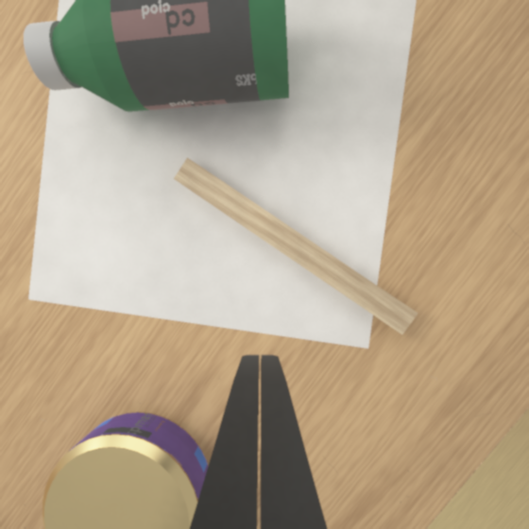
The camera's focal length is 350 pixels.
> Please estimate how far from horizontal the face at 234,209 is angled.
About 0 degrees
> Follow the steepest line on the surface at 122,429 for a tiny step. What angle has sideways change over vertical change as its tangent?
About 0 degrees
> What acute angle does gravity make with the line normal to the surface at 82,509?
About 0 degrees
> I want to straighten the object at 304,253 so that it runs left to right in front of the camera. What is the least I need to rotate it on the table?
About 34 degrees
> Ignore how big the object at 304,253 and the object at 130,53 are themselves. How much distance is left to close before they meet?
About 1.0 inches
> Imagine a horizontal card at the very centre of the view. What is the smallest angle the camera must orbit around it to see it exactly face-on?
About 5 degrees
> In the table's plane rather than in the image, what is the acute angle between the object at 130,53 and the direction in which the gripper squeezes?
About 3 degrees
